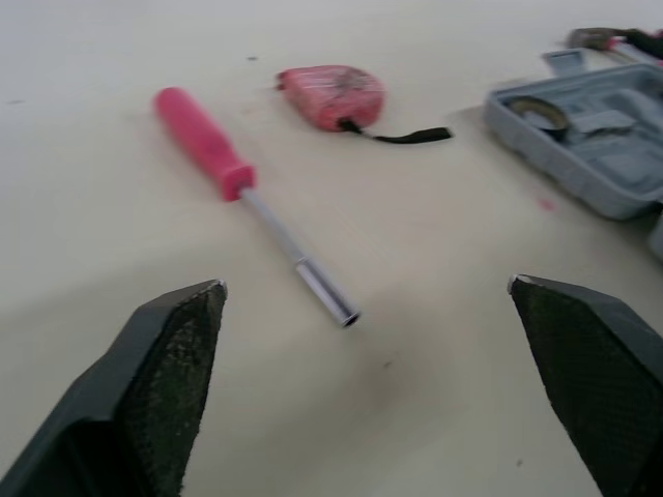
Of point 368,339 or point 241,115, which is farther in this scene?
point 241,115

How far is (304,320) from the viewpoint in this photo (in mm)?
150

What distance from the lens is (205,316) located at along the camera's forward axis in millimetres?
89

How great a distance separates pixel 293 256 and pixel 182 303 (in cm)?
9.3

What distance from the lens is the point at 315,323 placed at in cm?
15.0

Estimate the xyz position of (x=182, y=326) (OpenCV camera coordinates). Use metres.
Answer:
(-0.028, 0.014, 0.075)

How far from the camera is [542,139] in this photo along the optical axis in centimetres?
23.0

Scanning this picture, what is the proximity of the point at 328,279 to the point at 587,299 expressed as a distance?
99 millimetres

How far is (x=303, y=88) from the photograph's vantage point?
0.245 meters

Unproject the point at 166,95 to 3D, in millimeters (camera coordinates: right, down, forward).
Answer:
(-88, -80, 215)

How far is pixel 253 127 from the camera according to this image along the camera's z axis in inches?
9.17

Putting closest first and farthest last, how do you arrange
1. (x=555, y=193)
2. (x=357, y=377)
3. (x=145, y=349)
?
(x=145, y=349), (x=357, y=377), (x=555, y=193)

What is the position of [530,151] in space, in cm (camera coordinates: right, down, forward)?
(11.7, -5.7, 24.0)

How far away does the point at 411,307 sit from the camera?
0.518 feet

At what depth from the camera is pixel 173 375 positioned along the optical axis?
0.070 metres

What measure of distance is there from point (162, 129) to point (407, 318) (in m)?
0.164

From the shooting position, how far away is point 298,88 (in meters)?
0.247

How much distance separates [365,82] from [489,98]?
7.8 centimetres

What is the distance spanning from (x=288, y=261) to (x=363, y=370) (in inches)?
2.16

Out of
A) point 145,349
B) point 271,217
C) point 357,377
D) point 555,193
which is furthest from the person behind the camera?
point 555,193

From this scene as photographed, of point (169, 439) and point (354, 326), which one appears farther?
point (354, 326)

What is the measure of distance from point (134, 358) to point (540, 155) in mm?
239

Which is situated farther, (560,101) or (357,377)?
(560,101)
